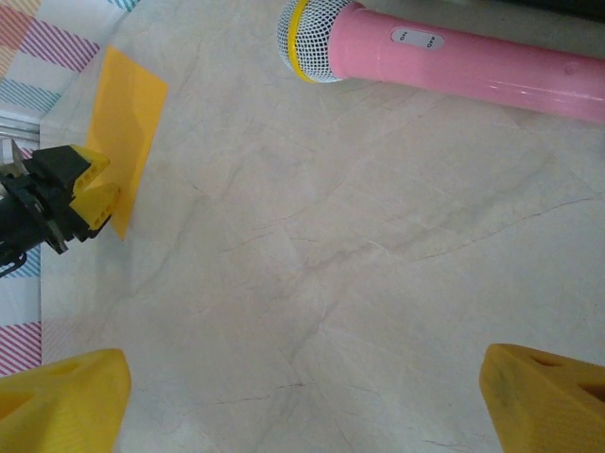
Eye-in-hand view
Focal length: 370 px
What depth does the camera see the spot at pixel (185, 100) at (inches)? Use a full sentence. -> The estimated depth of the spot at pixel (185, 100) from the camera is 14.4 in.
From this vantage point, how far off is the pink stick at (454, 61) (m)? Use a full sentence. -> From the lens, the pink stick at (454, 61) is about 0.166 m away.
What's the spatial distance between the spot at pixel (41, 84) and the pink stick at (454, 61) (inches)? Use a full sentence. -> Measured in 3D, the distance from the spot at pixel (41, 84) to the pink stick at (454, 61) is 26.9 in.
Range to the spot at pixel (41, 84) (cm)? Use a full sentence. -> In camera coordinates, the spot at pixel (41, 84) has a depth of 60.8 cm.
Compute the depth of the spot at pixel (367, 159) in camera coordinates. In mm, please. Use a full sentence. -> Relative to the camera, the spot at pixel (367, 159) sits at a depth of 228 mm.
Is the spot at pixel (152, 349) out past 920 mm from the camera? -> No
